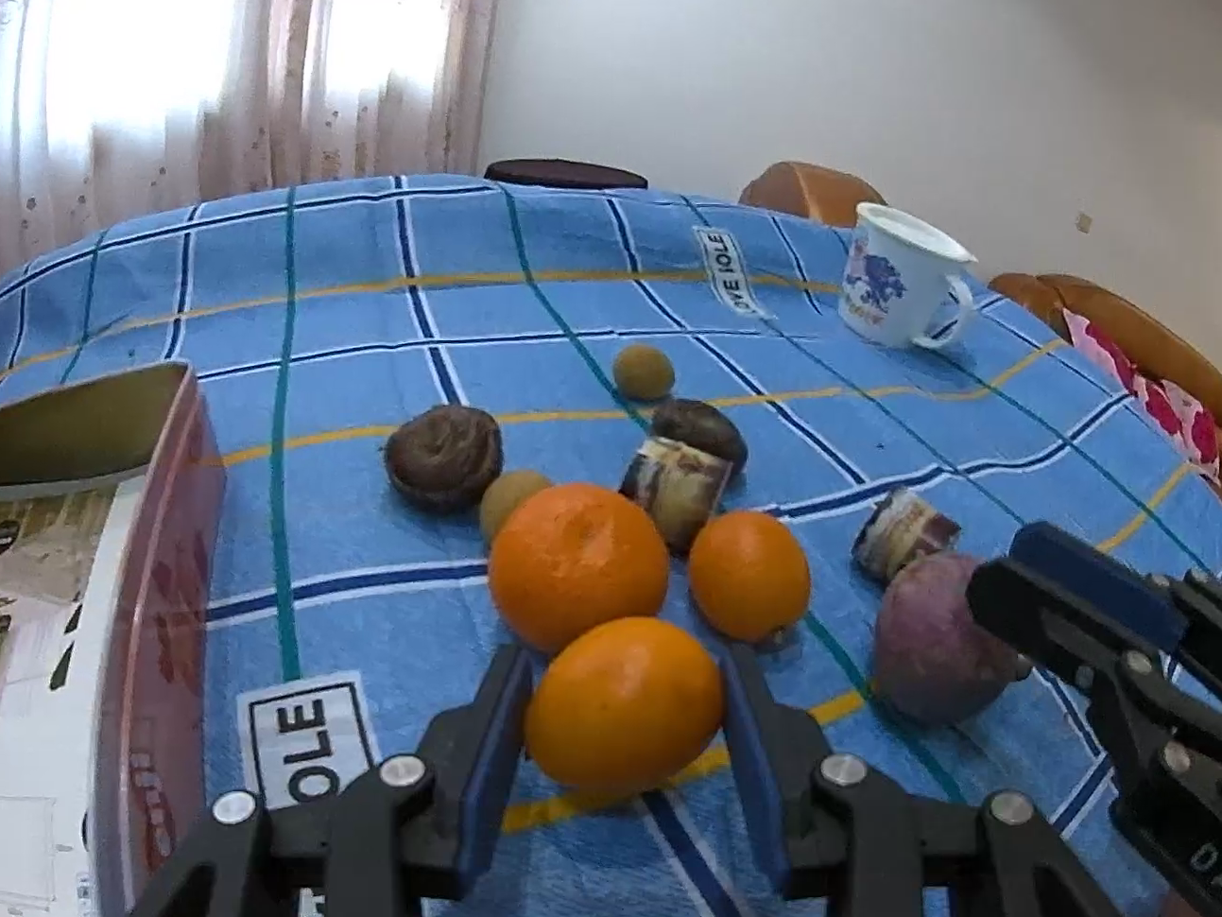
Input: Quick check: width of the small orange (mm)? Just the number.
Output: 39
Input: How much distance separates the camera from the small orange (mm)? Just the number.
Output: 158
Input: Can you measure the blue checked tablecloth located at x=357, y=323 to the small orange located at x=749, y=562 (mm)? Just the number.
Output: 251
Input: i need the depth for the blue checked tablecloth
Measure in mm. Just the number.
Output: 283
